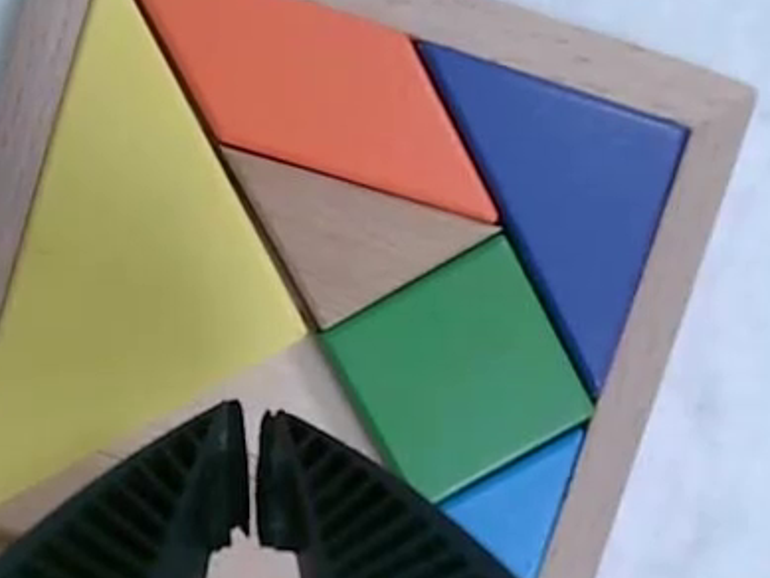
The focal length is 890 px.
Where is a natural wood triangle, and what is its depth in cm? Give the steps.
Position in the image: (357, 238)
Edges: (321, 322), (361, 186)
Apparent span = √((361 - 321)² + (322 - 186)²) = 142 px
True span ≈ 2.4 cm
Distance = focal length × true span / apparent span = 890 × 2.4 / 142 = 15.0 cm
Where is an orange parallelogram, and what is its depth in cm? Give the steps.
Position in the image: (305, 72)
Edges: (281, 164), (332, 9)
Apparent span = √((332 - 281)² + (164 - 9)²) = 163 px
True span ≈ 2.7 cm
Distance = focal length × true span / apparent span = 890 × 2.7 / 163 = 14.7 cm
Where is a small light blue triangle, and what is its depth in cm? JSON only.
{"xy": [523, 509], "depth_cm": 15.7}
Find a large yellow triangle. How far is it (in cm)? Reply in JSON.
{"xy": [117, 278], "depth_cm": 15.5}
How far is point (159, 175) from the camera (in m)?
0.15
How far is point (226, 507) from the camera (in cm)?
12.2
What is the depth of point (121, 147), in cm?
15.3
